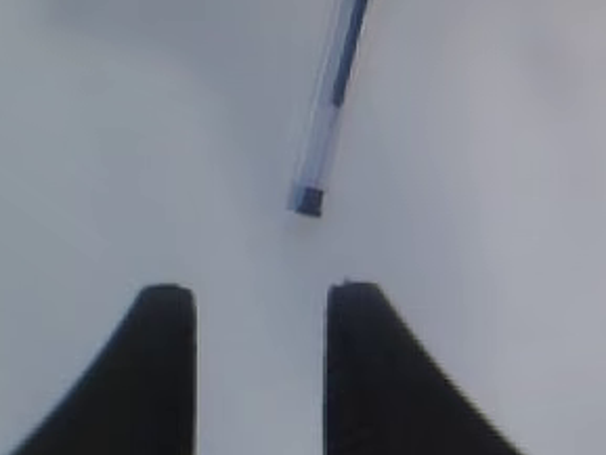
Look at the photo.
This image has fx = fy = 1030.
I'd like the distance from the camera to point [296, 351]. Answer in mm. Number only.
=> 343
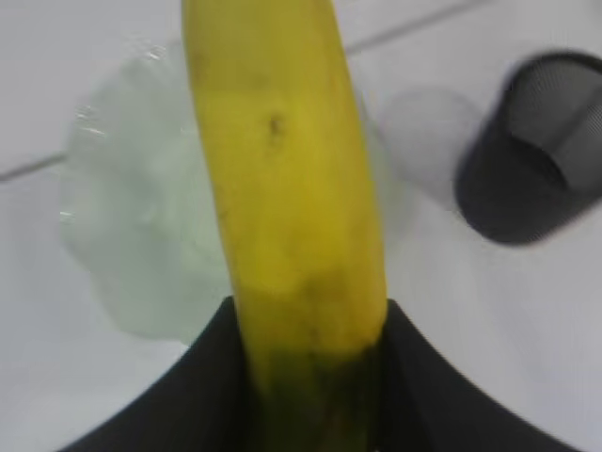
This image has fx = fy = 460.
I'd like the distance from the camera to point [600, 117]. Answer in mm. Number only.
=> 281
